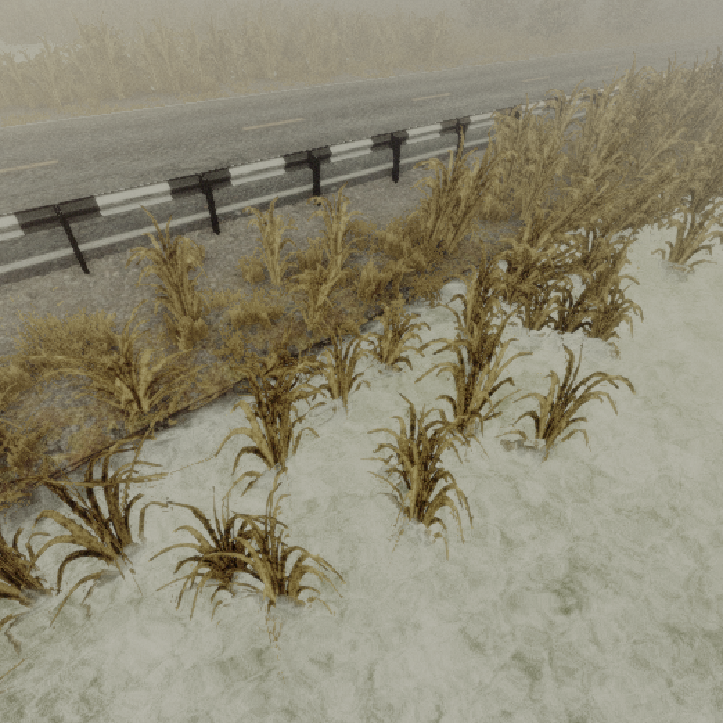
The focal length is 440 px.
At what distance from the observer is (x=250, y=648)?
12.4 ft

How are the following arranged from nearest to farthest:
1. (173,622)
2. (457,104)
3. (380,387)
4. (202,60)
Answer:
(173,622) < (380,387) < (457,104) < (202,60)

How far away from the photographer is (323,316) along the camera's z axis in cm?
571

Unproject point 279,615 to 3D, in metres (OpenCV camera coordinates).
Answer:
(-0.65, 2.02, 3.60)

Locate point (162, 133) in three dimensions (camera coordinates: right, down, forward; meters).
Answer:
(-4.66, -5.37, 10.43)

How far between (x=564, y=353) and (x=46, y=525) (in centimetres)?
641

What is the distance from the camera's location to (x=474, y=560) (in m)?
4.34

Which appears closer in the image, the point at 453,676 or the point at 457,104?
the point at 453,676

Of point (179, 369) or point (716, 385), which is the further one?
point (716, 385)

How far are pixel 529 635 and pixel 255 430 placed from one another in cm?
298

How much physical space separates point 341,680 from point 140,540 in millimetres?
2054

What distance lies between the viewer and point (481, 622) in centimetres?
394

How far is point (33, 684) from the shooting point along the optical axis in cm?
358

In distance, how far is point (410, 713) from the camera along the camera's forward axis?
137 inches

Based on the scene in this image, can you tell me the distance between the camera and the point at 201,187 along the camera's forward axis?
22.9ft

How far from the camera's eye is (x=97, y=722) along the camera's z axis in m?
3.41

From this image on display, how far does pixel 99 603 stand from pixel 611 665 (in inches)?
175

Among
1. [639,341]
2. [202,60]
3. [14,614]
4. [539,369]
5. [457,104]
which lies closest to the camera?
[14,614]

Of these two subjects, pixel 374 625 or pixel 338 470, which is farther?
pixel 338 470

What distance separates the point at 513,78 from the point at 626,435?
1671 cm

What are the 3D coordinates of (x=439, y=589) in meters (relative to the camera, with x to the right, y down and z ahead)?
(0.73, 2.10, 4.13)

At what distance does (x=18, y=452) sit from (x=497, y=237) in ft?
24.0

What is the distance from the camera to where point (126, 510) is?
3.64 meters
